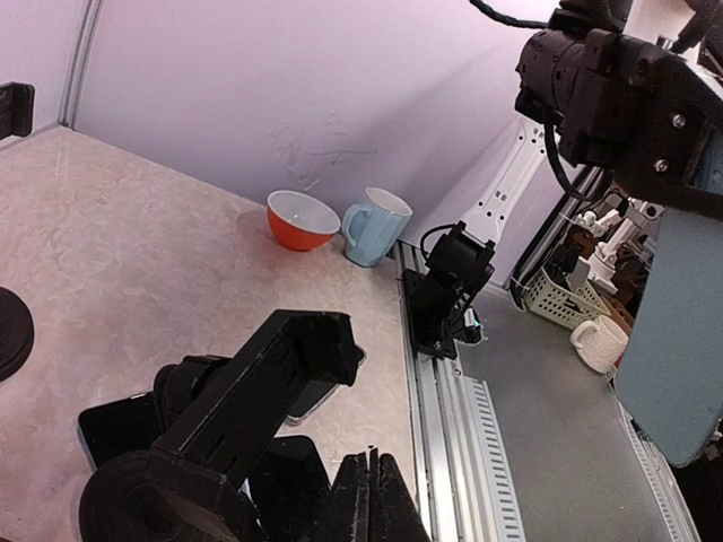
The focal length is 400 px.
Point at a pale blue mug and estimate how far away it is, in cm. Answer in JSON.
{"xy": [373, 225], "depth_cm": 59.2}
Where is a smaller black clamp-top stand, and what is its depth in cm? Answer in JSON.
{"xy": [221, 407], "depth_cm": 9.0}
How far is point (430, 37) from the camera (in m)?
0.59
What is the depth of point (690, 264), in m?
0.13
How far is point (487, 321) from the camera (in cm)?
68.1
